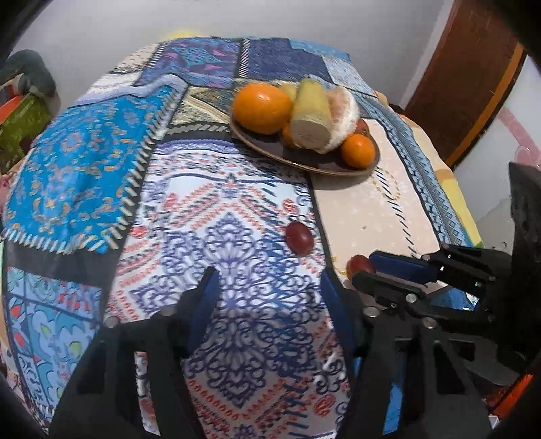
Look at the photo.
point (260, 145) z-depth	8.1 inches
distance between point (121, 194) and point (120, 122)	4.6 inches
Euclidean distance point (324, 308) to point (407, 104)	93.7 inches
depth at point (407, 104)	63.0 inches
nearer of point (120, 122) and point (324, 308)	point (324, 308)
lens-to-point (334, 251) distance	6.6 inches
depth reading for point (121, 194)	6.3 inches
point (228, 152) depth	8.1 inches
